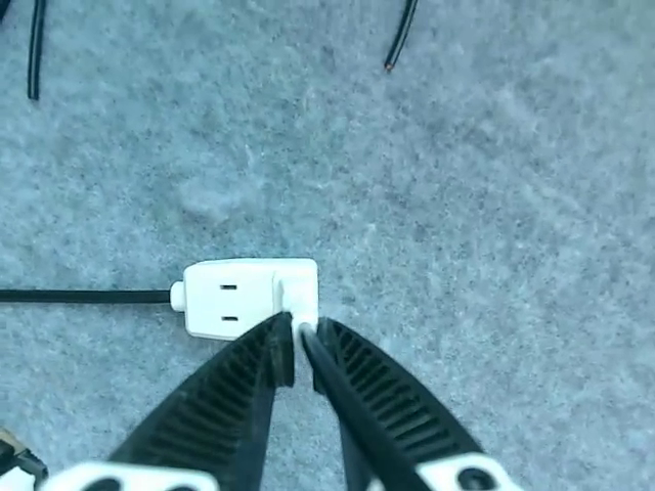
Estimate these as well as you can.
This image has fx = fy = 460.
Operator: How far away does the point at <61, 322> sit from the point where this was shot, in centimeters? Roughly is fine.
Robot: Depth: 19 centimeters.
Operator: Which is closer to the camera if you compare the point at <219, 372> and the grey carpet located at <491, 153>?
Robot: The point at <219, 372>, by the look of it.
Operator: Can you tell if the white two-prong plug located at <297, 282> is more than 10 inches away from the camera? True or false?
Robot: False
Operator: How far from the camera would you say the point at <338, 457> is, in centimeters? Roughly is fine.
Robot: About 19 centimeters from the camera.
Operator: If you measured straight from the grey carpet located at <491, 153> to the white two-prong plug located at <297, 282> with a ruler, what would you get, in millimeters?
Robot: Close to 91 millimeters.
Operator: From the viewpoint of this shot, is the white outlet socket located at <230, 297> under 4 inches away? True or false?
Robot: False
